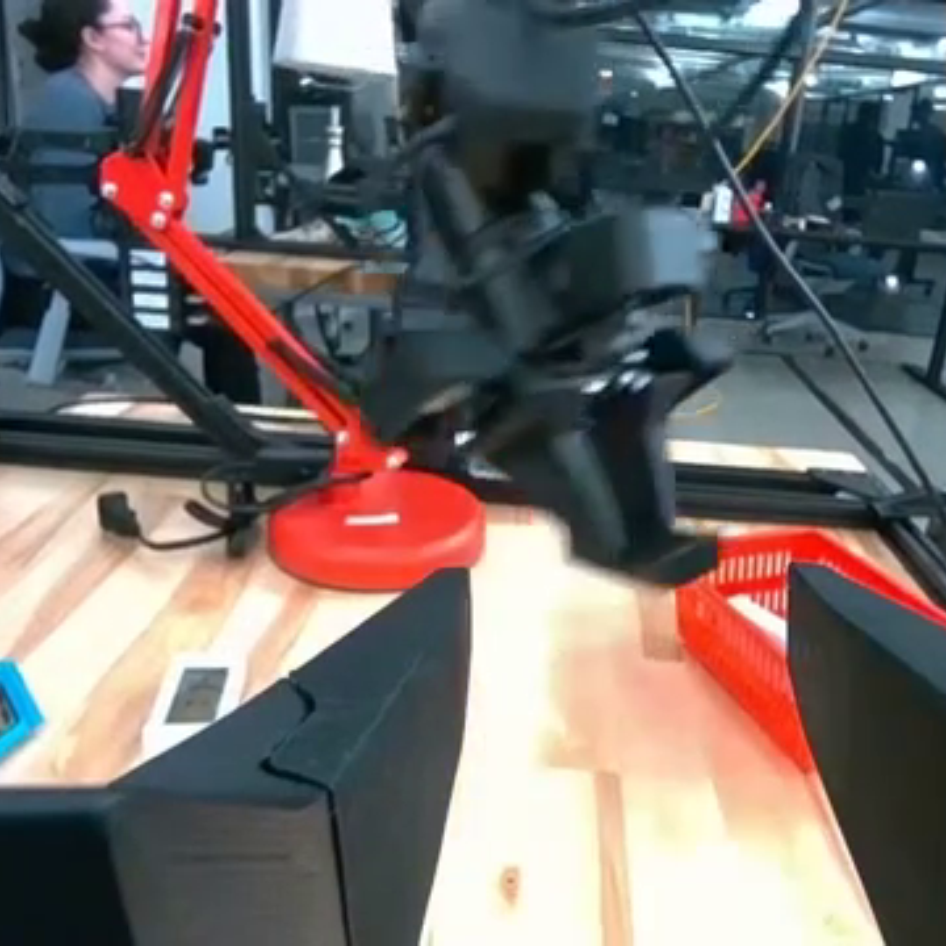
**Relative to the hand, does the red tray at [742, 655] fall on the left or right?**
right

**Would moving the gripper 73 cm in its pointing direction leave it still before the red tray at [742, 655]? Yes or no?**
No

